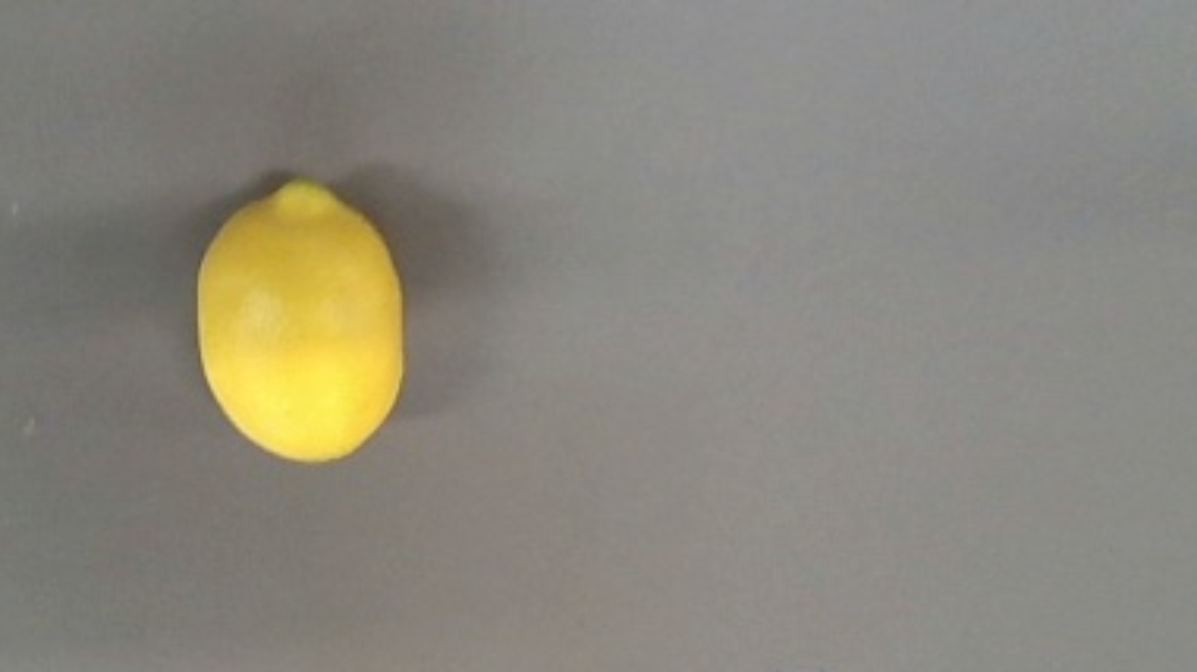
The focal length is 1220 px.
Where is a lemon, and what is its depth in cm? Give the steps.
Position in the image: (303, 296)
Edges: (301, 180), (301, 460)
Size in pixels = 460 - 180 = 280 px
Real size ~ 8.8 cm
Distance from the camera = focal length * real size / size in pixels = 1220 * 8.8 / 280 = 38.3 cm
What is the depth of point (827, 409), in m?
0.436
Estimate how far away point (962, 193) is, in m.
0.408
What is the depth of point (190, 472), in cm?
44.3
